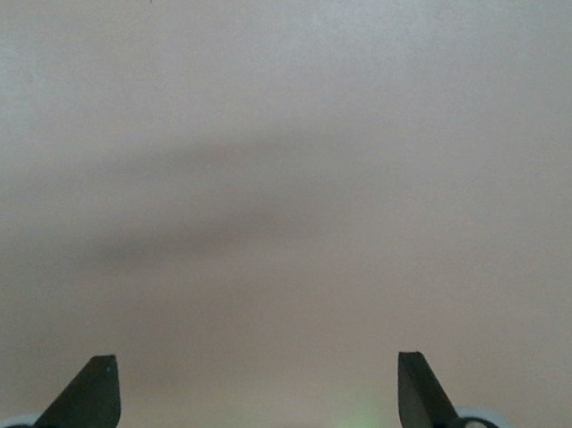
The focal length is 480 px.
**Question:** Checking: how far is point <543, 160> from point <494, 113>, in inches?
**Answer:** About 3.6 in.

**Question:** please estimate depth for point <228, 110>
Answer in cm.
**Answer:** About 60.6 cm.

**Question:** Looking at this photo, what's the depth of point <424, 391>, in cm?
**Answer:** About 12.4 cm.

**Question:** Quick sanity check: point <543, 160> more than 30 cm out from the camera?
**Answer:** Yep.

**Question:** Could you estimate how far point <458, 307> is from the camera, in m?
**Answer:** About 0.681 m.

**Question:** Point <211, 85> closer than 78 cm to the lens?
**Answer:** Yep.

